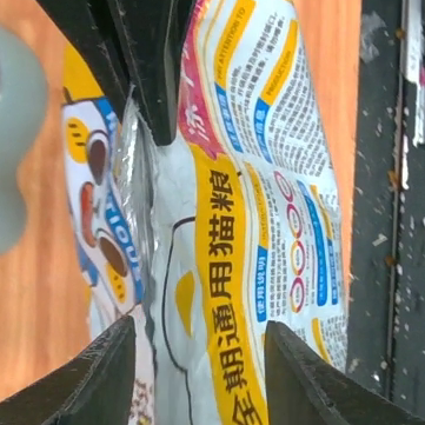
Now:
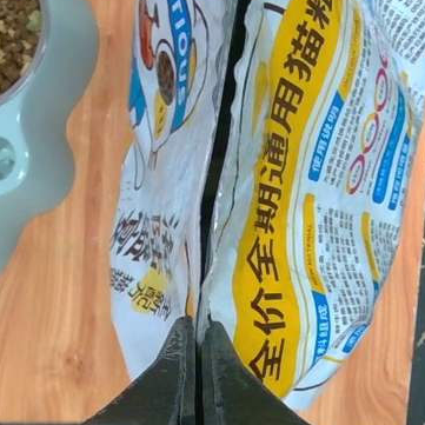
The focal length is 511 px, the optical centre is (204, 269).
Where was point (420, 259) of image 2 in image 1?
[348, 293]
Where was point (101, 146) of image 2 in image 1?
[52, 193]
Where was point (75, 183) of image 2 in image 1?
[27, 227]
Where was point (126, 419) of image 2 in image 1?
on the gripper
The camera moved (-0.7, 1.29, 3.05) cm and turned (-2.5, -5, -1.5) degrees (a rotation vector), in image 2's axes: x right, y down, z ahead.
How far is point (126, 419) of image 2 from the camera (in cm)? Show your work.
In image 1: it moves with the camera, so can't triangulate
Depth ≈ 8.1 cm
